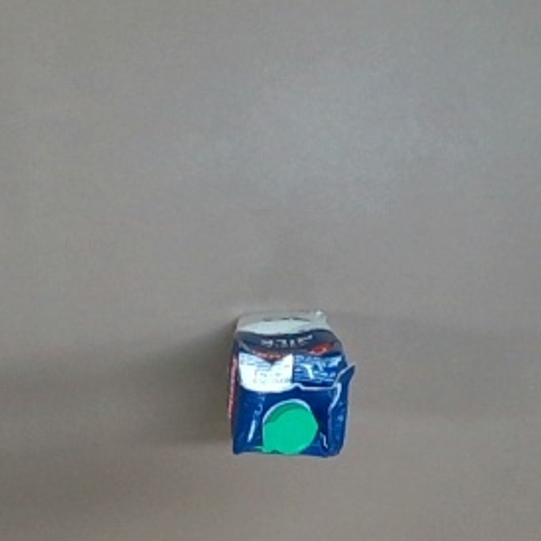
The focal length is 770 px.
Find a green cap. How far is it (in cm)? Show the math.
Location: (289, 425)
Opposite edges: (263, 427), (316, 427)
Size in pixels = 316 - 263 = 53 px
Real size: about 3.2 cm
Depth = focal length * real size / size in pixels = 770 * 3.2 / 53 = 46.5 cm
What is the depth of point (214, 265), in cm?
64.3
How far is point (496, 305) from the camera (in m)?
0.644
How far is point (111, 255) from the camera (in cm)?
64.3
